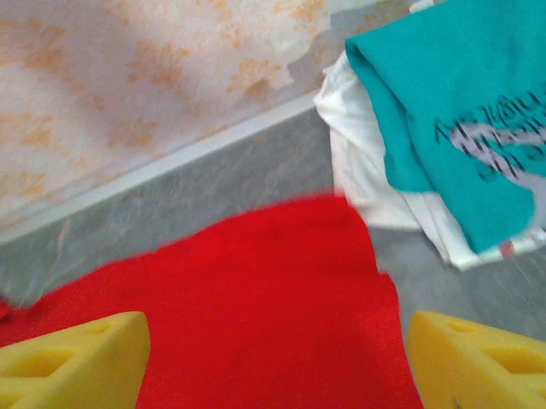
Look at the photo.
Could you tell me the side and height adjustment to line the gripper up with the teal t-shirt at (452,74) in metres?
0.141 to the right, then 0.048 up
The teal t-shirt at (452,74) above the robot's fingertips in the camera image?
yes
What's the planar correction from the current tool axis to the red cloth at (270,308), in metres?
0.006 to the left, then 0.131 down
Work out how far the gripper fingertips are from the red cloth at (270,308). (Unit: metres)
0.195
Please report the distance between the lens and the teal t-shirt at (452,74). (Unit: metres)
0.266
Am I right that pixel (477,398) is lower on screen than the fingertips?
yes
